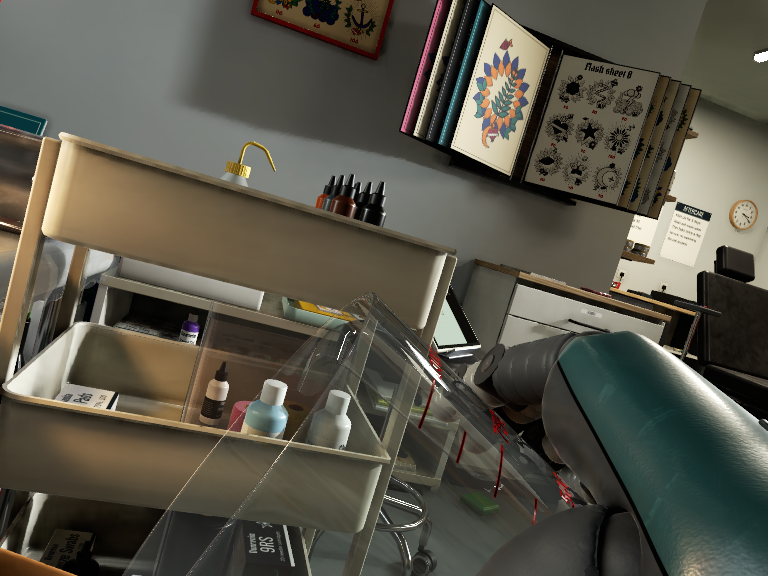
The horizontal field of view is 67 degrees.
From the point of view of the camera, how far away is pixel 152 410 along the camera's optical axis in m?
0.830

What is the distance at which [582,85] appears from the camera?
2.118 m

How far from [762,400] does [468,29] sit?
252.5cm

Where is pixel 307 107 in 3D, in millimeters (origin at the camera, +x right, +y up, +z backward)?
(-269, 634, -2025)

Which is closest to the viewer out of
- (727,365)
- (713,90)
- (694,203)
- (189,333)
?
(189,333)

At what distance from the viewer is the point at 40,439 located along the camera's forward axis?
56.0 centimetres

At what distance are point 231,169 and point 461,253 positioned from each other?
1539mm

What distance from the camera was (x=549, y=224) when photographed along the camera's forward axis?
2.280m

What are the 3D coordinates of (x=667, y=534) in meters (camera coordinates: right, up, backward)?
(0.039, -0.034, -0.079)

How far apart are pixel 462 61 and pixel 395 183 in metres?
0.479

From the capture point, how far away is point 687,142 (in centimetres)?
559.0

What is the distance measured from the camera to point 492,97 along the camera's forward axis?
2000 millimetres

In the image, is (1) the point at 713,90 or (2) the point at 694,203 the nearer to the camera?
(1) the point at 713,90

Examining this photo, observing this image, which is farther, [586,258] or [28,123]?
[586,258]

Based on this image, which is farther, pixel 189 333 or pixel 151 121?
pixel 151 121

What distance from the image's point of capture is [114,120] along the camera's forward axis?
6.260 feet

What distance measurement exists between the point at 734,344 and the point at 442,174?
253.5 cm

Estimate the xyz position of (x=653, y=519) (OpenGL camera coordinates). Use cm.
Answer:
(3.9, -3.3, -8.3)

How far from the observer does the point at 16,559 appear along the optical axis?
27.9 cm

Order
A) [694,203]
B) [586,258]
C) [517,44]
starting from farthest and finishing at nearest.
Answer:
[694,203]
[586,258]
[517,44]

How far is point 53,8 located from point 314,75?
2.745 feet

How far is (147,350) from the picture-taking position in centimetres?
85.6

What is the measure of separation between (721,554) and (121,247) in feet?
1.851
